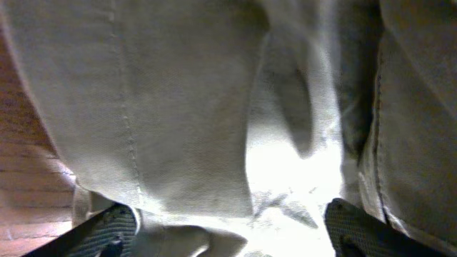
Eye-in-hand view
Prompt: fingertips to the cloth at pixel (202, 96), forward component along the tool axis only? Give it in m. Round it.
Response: 0.02 m

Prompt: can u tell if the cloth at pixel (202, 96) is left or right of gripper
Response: left

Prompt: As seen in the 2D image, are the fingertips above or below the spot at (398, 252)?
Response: above

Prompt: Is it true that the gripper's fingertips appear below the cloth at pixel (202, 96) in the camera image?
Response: yes

